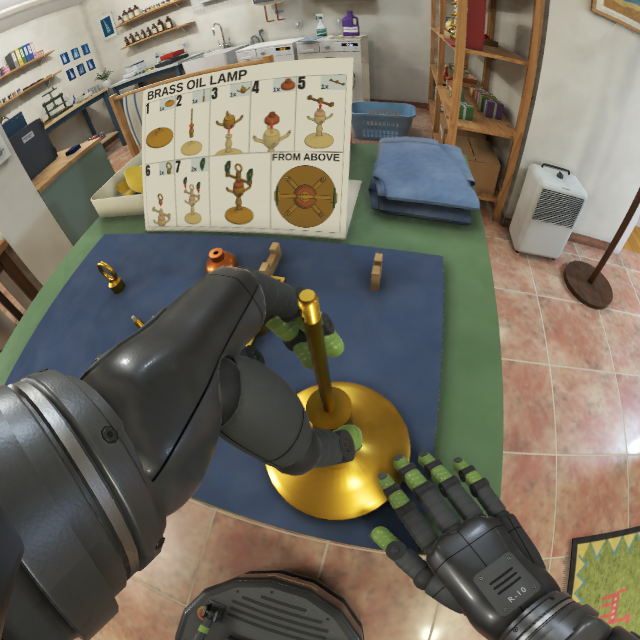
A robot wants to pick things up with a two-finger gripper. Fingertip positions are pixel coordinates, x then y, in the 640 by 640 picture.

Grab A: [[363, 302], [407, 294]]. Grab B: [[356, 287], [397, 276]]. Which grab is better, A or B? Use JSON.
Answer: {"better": "B", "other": "misses"}

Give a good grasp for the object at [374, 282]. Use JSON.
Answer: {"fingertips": [[364, 275], [387, 278]]}

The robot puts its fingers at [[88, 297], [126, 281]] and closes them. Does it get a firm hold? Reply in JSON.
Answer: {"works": false, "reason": "misses"}

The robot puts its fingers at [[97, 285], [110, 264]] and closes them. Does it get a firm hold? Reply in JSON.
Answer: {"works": true}

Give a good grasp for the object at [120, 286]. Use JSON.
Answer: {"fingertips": [[105, 286], [112, 265]]}

